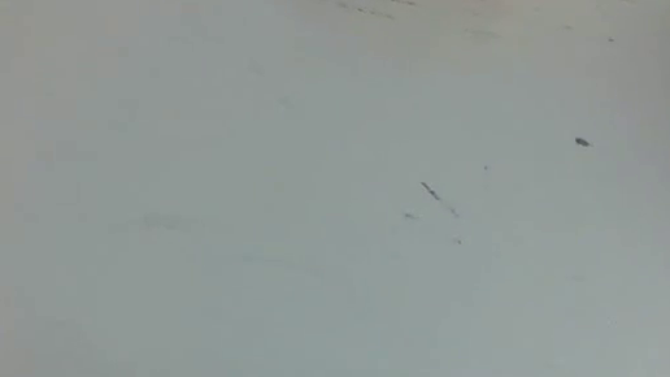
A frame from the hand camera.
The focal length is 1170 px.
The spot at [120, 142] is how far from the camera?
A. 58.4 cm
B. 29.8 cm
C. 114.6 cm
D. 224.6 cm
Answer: B
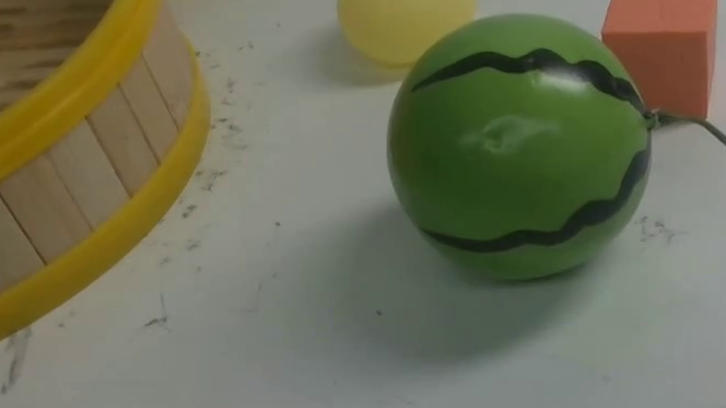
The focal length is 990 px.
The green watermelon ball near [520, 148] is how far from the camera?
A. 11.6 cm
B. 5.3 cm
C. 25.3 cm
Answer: C
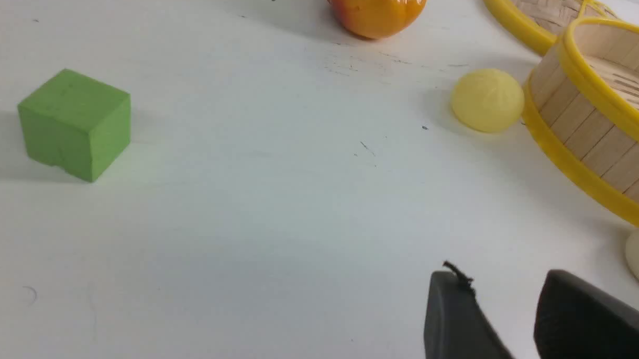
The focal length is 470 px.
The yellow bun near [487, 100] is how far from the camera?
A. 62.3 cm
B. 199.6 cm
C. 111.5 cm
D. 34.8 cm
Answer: D
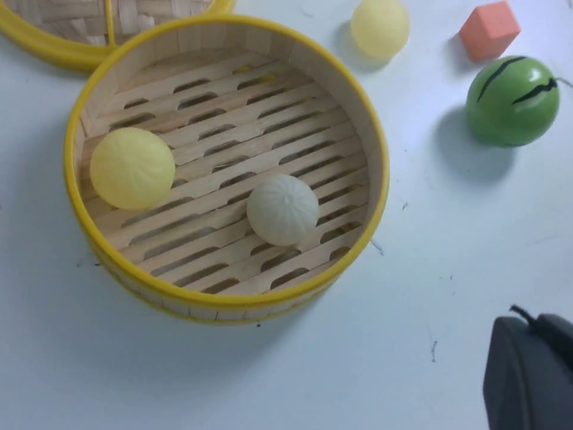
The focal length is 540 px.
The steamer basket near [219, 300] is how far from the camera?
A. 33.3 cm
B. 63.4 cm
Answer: A
